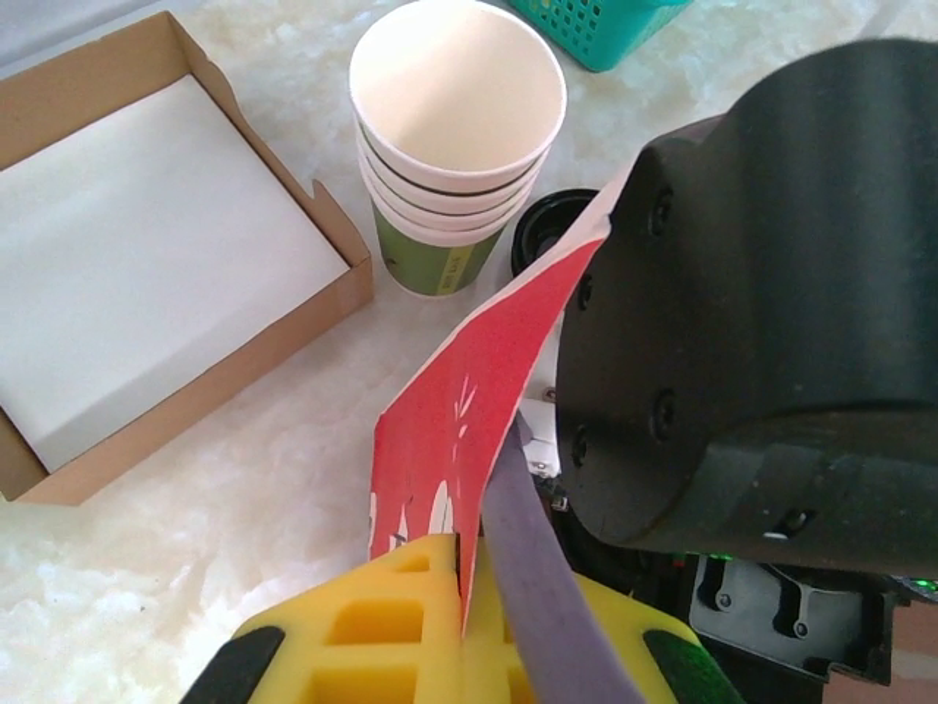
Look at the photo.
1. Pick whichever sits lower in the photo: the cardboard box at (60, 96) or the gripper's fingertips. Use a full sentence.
The gripper's fingertips are lower in the photo.
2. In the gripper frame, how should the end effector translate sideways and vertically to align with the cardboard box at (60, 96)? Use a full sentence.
Aligning the claw with the cardboard box at (60, 96) in the gripper's frame takes 24.2 cm left and 6.2 cm up.
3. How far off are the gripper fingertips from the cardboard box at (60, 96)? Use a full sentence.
From the end effector fingertips to the cardboard box at (60, 96) it is 39.4 cm.
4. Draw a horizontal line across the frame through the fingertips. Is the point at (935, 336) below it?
No.
